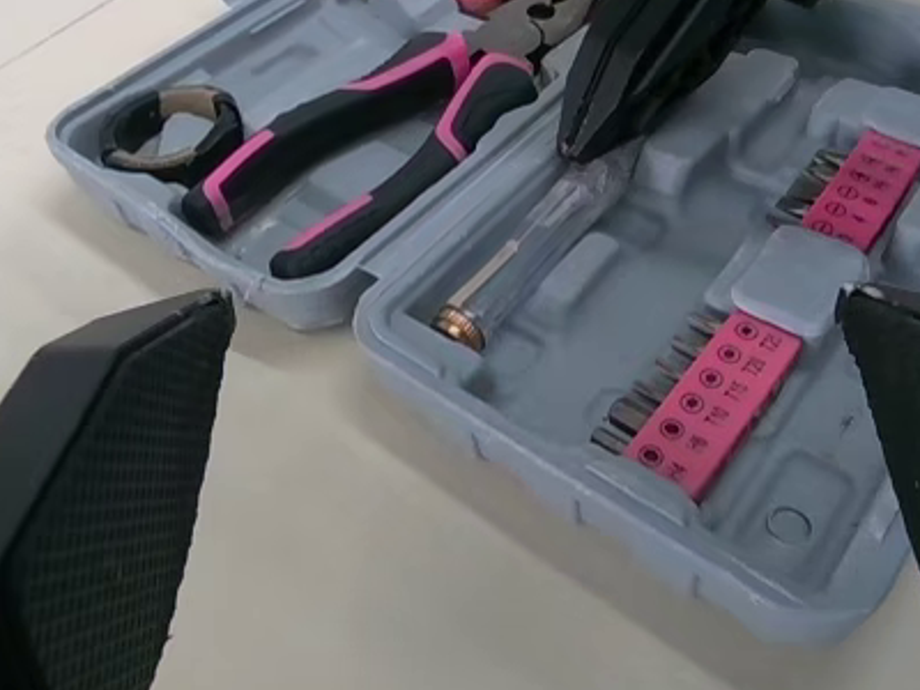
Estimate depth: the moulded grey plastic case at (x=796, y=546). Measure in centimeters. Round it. 17 cm
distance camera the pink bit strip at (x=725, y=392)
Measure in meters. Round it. 0.18 m
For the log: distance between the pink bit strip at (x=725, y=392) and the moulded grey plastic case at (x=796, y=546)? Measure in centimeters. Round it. 3 cm
